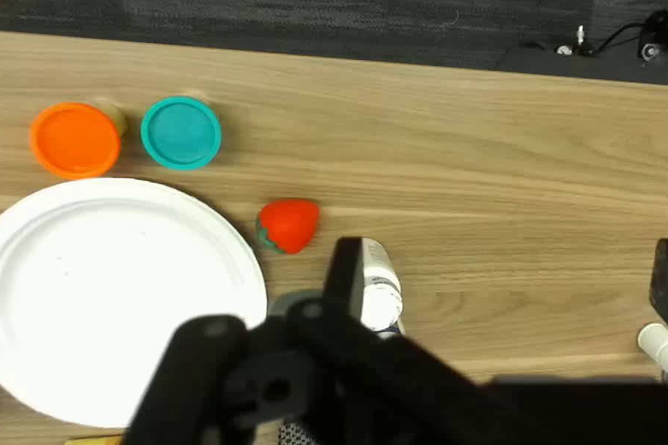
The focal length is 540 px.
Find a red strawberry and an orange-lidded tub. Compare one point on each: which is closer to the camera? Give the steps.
Red strawberry: at (288, 225), depth ~ 41.6 cm
Orange-lidded tub: at (75, 139), depth ~ 35.7 cm
Compare the depths: 35.7 < 41.6
Closer to the camera: orange-lidded tub
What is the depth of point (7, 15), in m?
1.28
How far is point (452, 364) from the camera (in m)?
0.54
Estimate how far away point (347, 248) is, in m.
0.15
